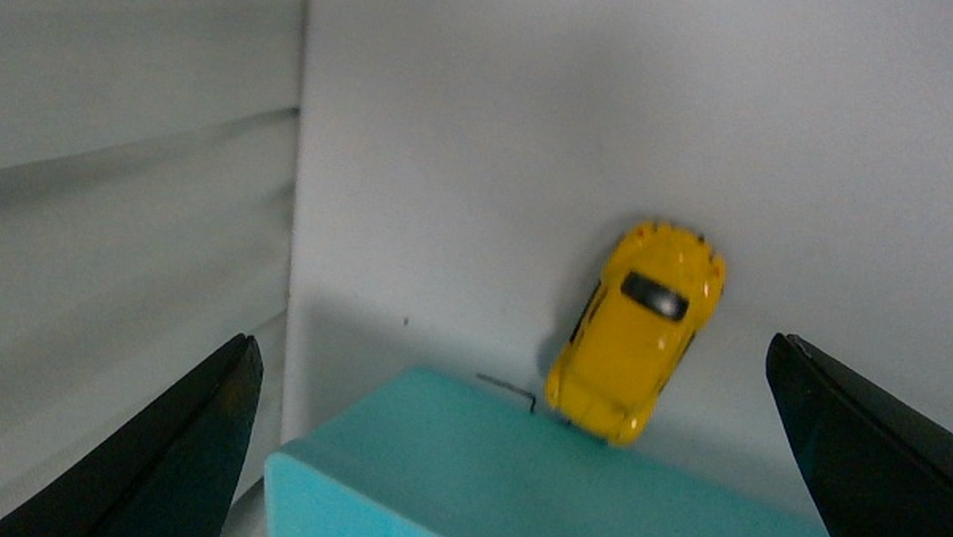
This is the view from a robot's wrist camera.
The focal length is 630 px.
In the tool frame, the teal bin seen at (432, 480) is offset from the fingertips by 0.6 inches to the left, 6.3 inches down and 3.6 inches forward.
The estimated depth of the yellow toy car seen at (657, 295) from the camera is 9.7 inches.
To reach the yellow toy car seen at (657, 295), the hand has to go right.
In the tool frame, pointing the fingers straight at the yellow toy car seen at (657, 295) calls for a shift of 2.9 inches to the right and 3.3 inches down.
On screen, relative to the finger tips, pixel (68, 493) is lower.
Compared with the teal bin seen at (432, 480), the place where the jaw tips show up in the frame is higher.
